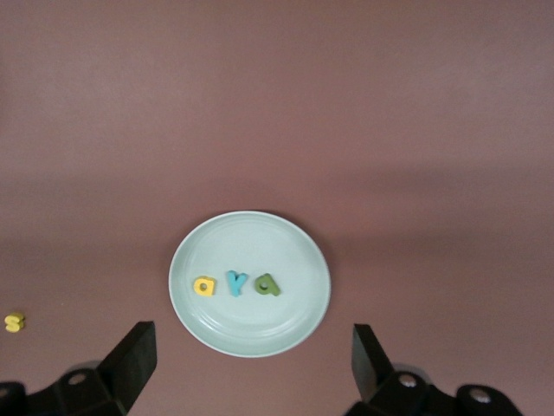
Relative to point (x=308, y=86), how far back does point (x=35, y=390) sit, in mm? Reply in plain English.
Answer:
The depth gap between point (x=308, y=86) and the farther point (x=35, y=390) is 116 mm.
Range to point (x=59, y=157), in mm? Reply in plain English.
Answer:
Point (x=59, y=157) appears at a camera distance of 403 mm.
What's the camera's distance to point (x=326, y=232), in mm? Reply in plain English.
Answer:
The depth of point (x=326, y=232) is 418 mm.
